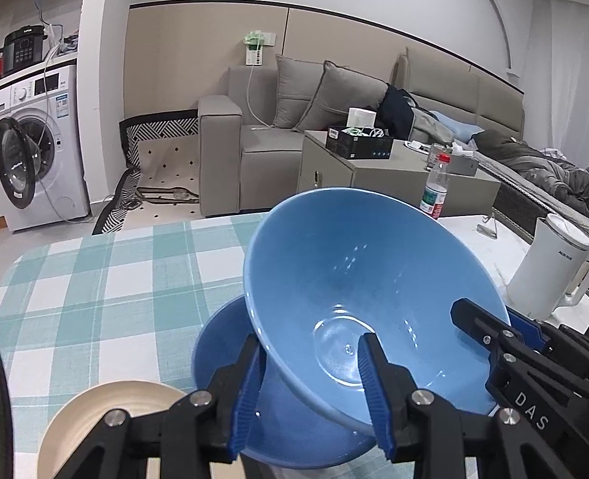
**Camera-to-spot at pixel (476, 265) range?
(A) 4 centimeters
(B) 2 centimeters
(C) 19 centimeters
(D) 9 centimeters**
C

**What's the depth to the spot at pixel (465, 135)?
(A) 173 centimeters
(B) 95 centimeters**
A

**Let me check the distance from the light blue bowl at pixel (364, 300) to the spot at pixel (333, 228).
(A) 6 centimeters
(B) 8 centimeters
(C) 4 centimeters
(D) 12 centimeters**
A

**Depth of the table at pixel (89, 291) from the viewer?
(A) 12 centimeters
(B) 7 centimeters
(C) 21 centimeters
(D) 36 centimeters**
D

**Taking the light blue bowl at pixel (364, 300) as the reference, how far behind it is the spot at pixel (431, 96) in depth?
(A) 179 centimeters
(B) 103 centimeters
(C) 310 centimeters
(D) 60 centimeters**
A

